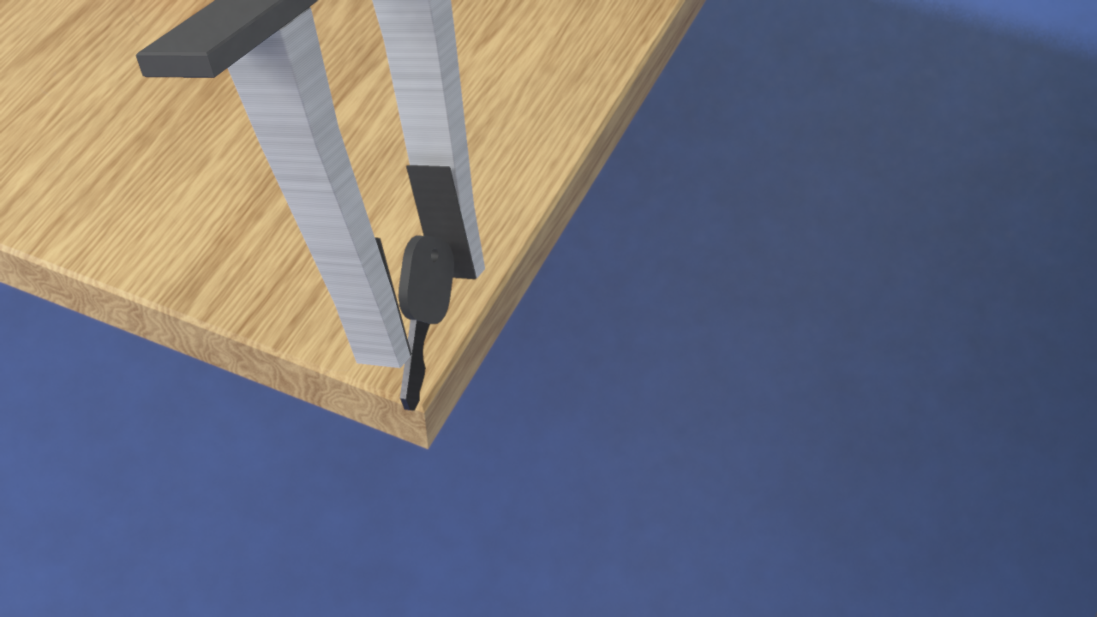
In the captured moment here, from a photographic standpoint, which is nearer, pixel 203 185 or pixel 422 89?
pixel 422 89

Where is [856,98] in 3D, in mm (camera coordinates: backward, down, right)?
(-1717, -232, 341)

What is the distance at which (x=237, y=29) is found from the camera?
0.34 metres

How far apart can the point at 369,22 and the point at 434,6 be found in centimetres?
36.7

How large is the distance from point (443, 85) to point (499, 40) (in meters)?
0.35

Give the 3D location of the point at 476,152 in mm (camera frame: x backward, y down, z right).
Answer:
(-716, -72, -33)

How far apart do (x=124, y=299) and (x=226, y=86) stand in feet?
0.44

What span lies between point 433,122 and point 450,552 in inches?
37.57

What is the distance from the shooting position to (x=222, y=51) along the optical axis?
0.34 m

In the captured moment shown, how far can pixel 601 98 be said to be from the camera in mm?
739

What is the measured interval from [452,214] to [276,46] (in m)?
0.10

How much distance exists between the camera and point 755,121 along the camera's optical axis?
169.4cm

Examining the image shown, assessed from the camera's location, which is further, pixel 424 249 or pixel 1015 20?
pixel 1015 20

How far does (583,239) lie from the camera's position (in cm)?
158.3

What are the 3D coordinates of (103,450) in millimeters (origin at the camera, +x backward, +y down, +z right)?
(-1418, 129, -406)

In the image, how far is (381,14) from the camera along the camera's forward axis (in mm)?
424

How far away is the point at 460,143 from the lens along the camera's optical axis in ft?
1.44

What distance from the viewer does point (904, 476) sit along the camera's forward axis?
1.40 meters

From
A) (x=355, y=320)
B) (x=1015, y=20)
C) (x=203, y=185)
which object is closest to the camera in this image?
(x=355, y=320)

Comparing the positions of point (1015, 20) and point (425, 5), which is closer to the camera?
point (425, 5)

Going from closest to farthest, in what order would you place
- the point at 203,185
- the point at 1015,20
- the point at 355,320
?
the point at 355,320 < the point at 203,185 < the point at 1015,20

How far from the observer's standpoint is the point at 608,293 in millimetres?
1537

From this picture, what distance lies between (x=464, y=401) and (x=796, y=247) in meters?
0.38
